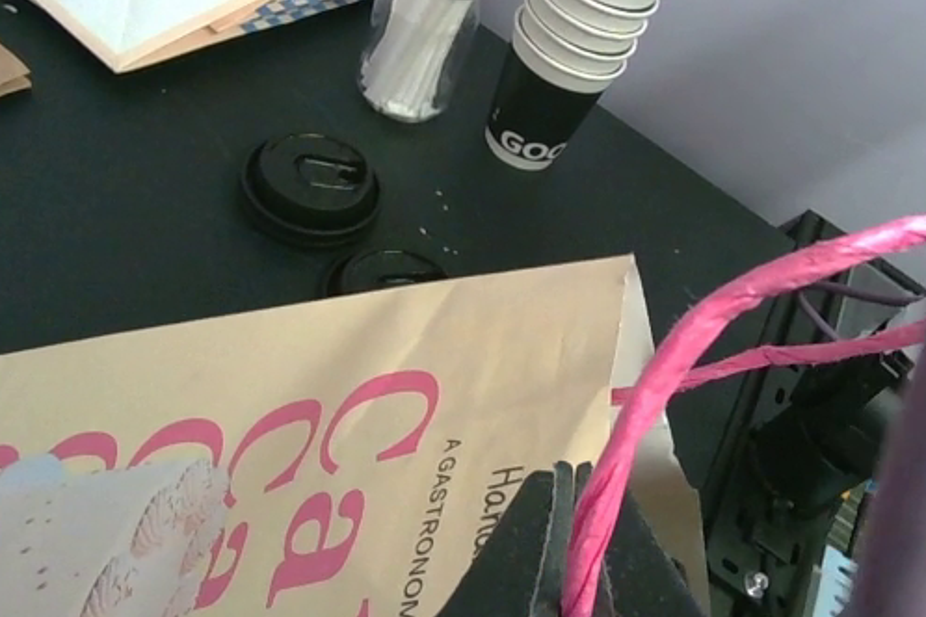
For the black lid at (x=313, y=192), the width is 3 in.
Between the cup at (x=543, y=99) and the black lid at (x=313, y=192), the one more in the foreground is the black lid.
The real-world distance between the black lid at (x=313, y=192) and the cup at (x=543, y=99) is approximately 7 in.
